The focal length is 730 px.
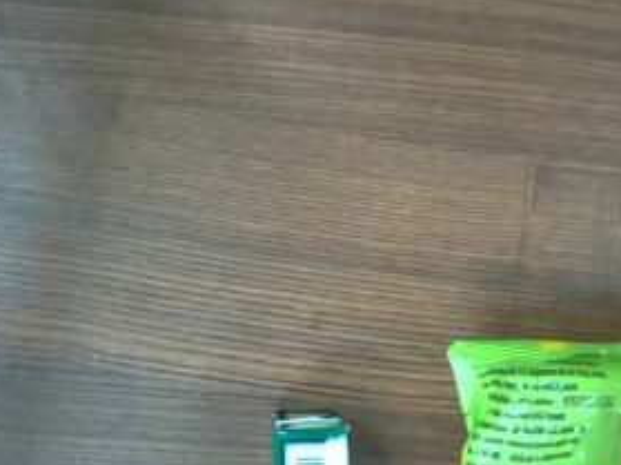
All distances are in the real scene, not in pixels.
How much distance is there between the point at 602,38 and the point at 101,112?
0.203m

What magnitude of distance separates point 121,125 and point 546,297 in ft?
0.580

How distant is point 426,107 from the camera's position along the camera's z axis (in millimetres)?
284

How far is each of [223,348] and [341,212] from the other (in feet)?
0.221

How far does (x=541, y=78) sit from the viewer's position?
28.8 centimetres

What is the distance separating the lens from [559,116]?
28.7 cm

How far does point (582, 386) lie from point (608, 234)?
7.3 cm

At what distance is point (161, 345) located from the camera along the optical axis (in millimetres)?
269

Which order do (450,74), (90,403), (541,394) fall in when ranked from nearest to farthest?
(541,394), (90,403), (450,74)

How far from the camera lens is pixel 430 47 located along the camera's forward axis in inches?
11.29

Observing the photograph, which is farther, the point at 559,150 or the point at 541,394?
the point at 559,150

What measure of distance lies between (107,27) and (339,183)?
108 millimetres

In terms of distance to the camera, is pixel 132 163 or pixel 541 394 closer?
pixel 541 394

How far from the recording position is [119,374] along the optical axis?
0.268 meters

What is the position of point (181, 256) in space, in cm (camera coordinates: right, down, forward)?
(-4.8, 0.9, 27.3)

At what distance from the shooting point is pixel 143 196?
0.901 feet

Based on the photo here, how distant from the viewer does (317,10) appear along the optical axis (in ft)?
0.938

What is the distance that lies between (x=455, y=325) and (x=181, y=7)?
0.163 meters

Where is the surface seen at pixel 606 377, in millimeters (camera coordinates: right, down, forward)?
(101, 49, 243)

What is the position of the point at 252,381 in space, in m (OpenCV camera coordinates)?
(-0.021, 0.055, 0.270)

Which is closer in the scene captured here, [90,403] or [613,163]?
[90,403]

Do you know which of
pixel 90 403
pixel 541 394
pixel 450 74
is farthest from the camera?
pixel 450 74

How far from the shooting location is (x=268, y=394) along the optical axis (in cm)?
27.0
